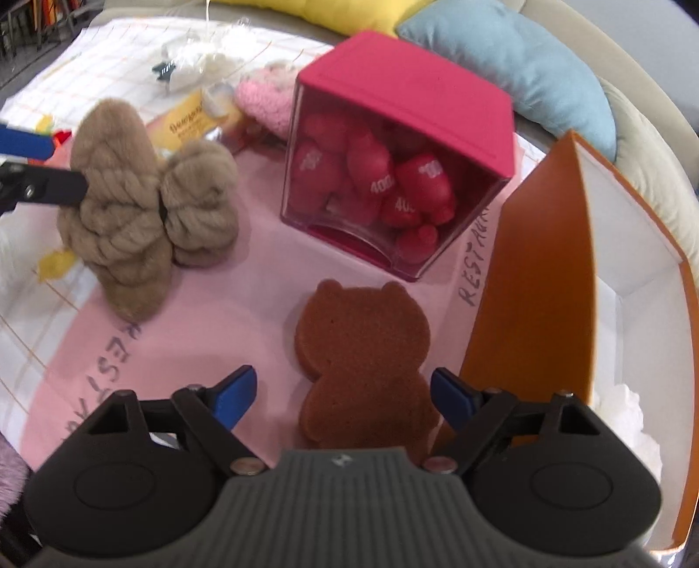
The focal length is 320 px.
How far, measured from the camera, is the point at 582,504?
3.8 cm

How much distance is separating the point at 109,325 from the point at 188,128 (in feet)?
0.524

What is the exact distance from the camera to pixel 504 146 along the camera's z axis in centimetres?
15.0

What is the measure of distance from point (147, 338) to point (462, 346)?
8.57 inches

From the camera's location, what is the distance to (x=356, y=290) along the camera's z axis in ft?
0.629

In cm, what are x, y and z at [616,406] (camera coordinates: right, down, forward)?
(28.5, 11.7, 24.0)

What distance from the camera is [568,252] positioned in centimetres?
15.4

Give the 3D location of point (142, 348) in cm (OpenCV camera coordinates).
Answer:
(-12.8, 3.4, 17.7)

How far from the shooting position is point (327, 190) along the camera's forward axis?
0.199 m

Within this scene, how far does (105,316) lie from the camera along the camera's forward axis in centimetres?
17.8

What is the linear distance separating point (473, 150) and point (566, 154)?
0.129 metres

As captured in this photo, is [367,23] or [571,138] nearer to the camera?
[571,138]

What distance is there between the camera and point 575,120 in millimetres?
368

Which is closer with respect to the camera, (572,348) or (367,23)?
(572,348)

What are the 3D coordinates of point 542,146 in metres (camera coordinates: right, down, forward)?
(0.327, -0.245, 0.431)

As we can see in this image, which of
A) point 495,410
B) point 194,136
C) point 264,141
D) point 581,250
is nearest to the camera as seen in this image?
point 495,410

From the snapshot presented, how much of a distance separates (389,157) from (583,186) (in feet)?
0.419

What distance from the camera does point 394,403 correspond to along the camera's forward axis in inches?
6.62

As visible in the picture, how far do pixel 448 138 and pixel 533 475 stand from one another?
0.144m

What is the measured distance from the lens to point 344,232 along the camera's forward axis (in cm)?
22.9

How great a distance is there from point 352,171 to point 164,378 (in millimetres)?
168

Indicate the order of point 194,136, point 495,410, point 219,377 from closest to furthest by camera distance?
1. point 495,410
2. point 219,377
3. point 194,136

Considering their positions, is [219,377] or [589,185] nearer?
[219,377]
